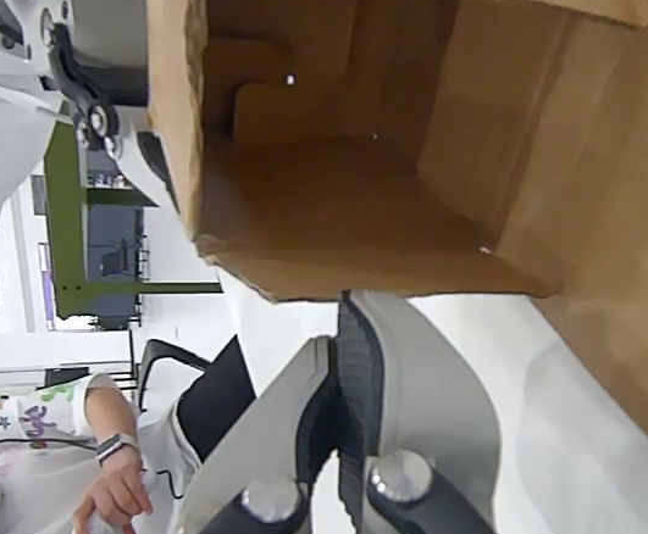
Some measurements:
Q1. Could you check which is nearer to the camera, the surface at (386, 153) or the surface at (547, 510)?
A1. the surface at (547, 510)

Q2. Could you check which is nearer to the camera, the surface at (306, 393) or the surface at (161, 189)?
A2. the surface at (306, 393)

Q3. Could you check which is nearer to the camera, the surface at (464, 159) or the surface at (120, 490)?
A3. the surface at (464, 159)

Q4. Calculate the distance from the surface at (464, 159) to the surface at (547, 510). Use cm.
A4. 9.4 cm

Q5. Length of the straight line joining the surface at (386, 153) and the surface at (120, 490) in cm?
A5. 68.9 cm

Q6. Can you measure the surface at (161, 189) to the surface at (204, 452) in cm?
A6. 72.6 cm

